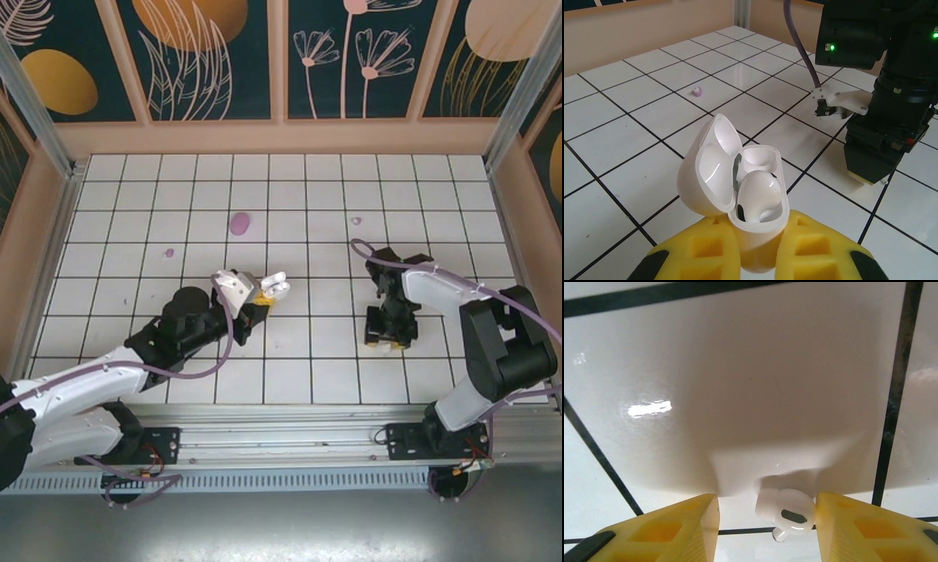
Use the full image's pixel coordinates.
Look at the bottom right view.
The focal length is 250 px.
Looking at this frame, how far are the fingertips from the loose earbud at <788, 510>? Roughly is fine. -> 1 cm
